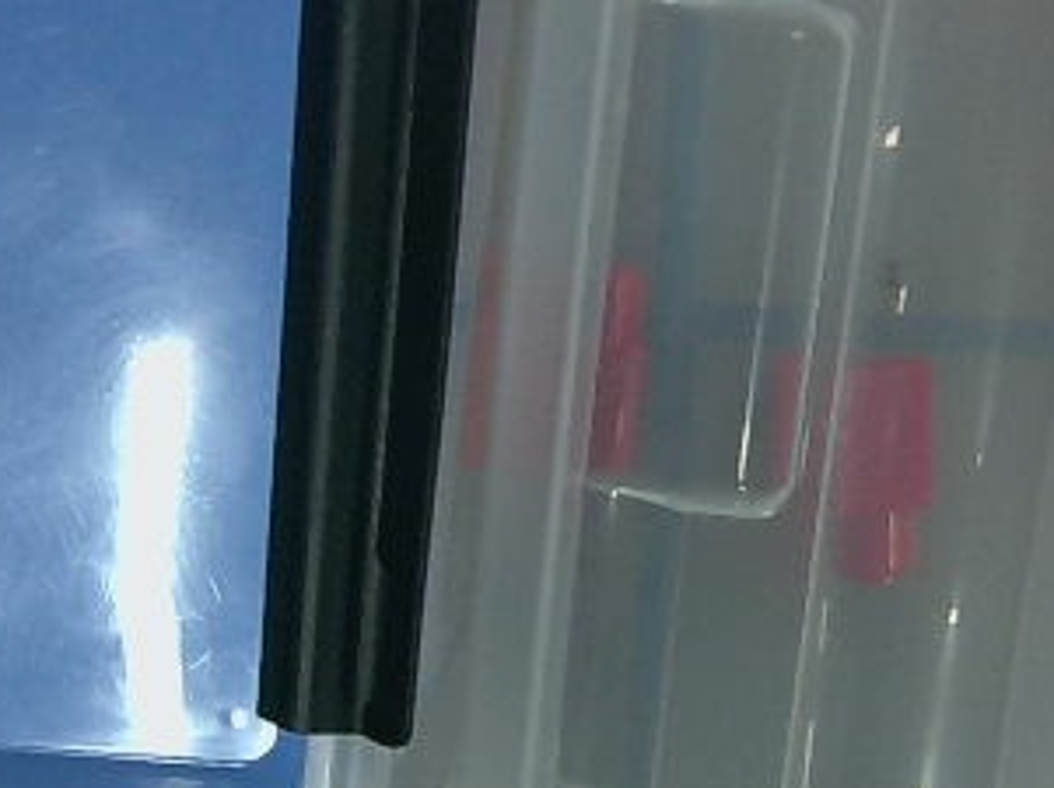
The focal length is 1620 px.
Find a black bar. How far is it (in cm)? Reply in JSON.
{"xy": [372, 250], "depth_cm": 25.9}
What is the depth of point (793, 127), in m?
0.43
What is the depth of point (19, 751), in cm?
46.3
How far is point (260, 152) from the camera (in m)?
0.43
